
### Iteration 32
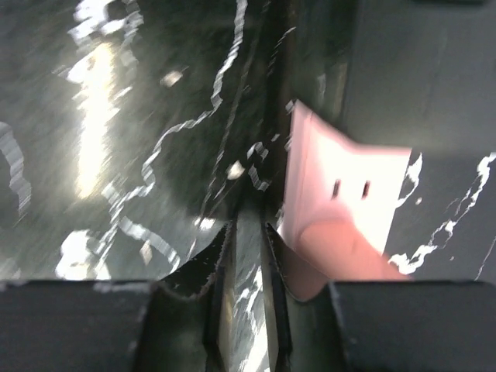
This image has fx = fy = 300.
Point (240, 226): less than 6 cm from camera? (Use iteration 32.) No

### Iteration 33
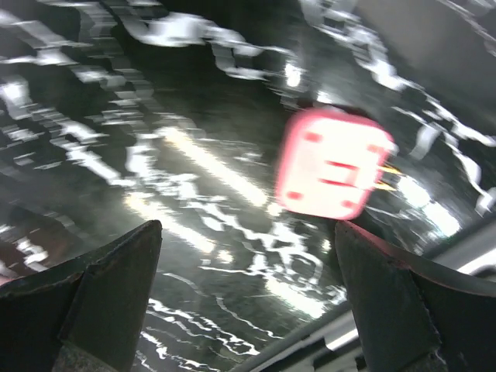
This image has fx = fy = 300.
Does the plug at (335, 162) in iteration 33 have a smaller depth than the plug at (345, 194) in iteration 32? No
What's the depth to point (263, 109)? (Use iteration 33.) About 17.9 cm

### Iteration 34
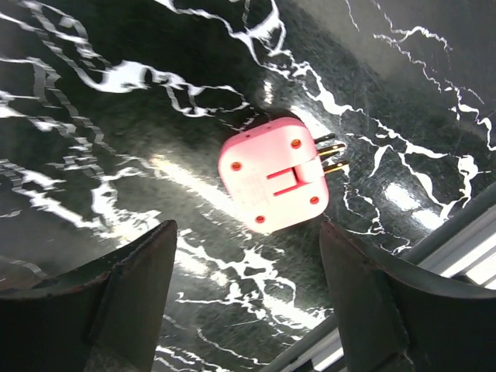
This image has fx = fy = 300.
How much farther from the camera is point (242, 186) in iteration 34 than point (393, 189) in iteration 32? 2.6 cm
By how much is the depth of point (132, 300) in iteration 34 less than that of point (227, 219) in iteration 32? 6.2 cm
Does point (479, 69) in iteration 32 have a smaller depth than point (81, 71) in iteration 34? Yes
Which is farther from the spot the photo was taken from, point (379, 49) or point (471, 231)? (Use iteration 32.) Point (471, 231)
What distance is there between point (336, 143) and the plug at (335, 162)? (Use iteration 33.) About 1.2 cm
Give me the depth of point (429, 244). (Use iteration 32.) About 17.4 cm
